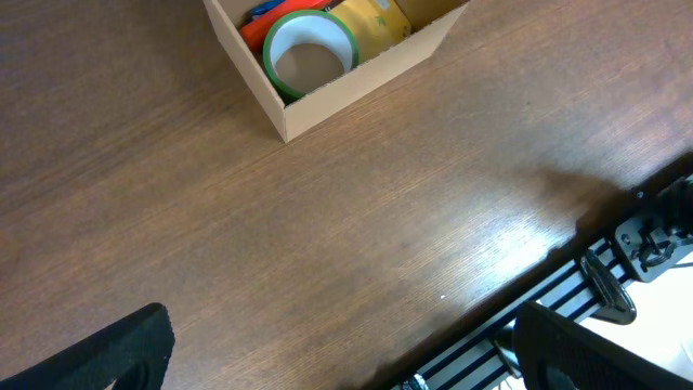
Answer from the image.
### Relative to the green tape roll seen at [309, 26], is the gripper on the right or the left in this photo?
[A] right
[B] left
A

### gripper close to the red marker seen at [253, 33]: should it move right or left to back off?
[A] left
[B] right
B

